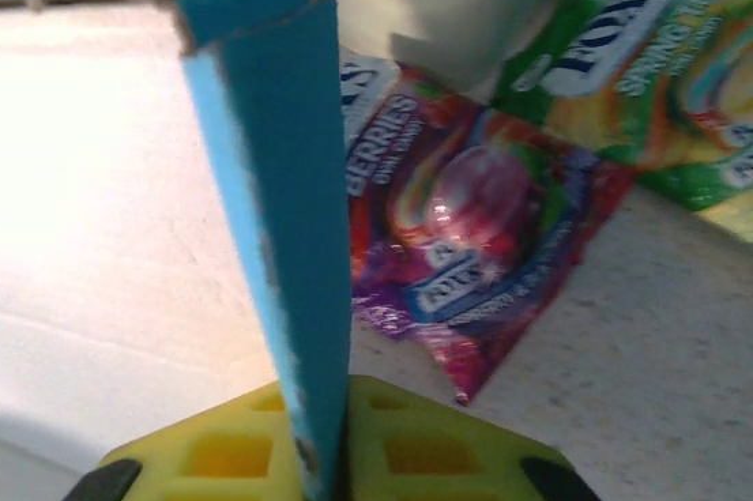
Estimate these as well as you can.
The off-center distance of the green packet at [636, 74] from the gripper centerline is 0.144 m right.
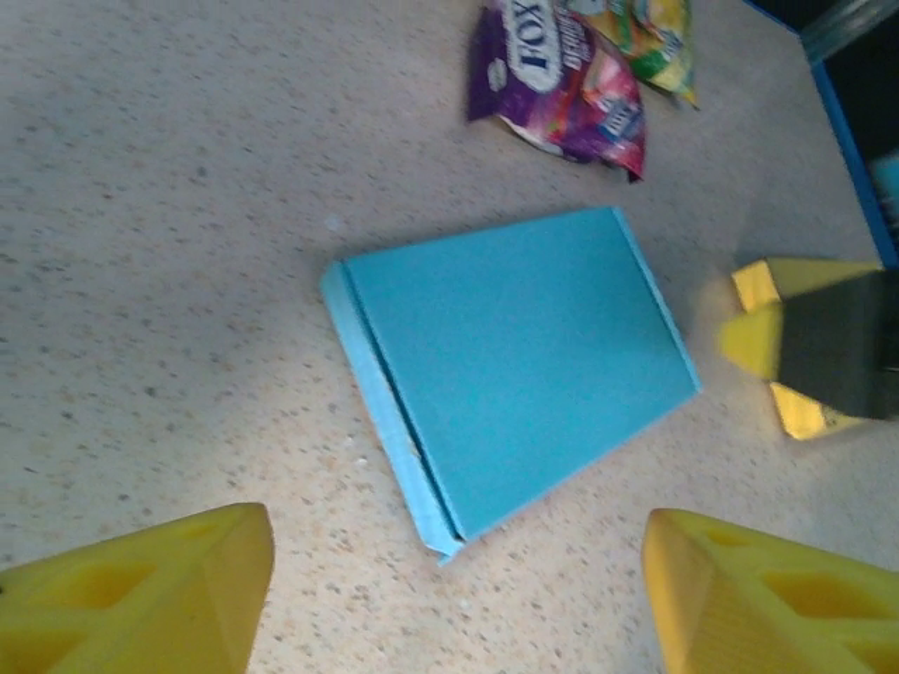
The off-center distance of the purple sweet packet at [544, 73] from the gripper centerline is 0.052 m right.
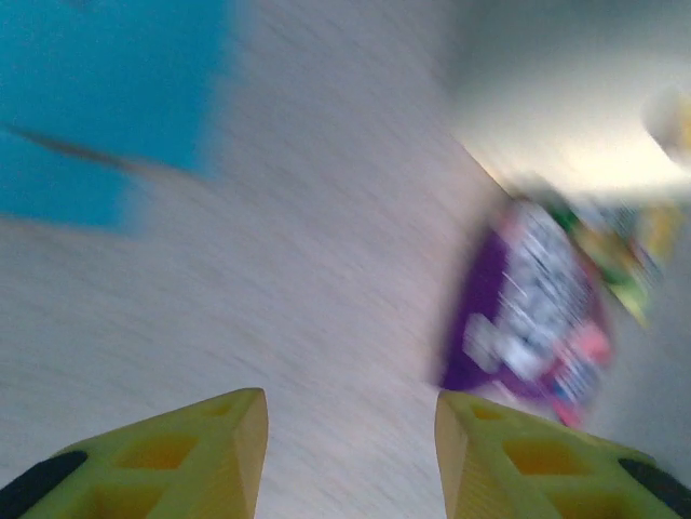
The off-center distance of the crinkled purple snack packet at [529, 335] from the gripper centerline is 0.099 m right.
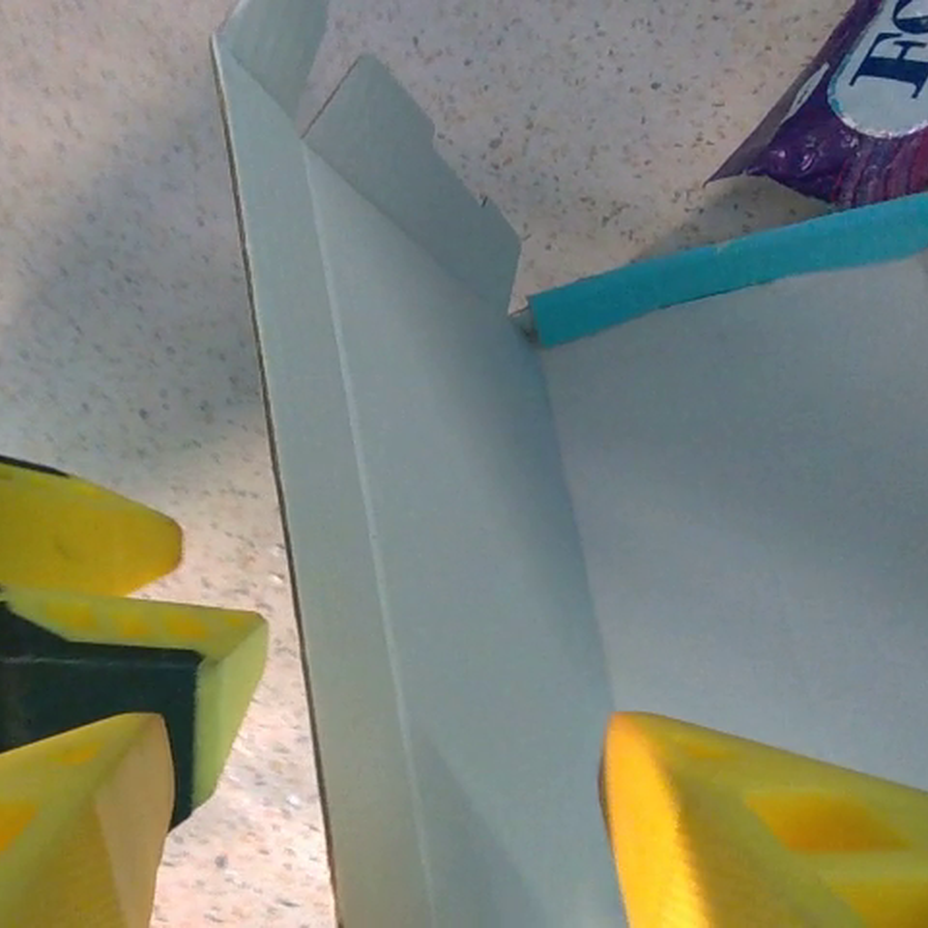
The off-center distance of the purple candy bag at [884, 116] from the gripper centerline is 0.153 m right.
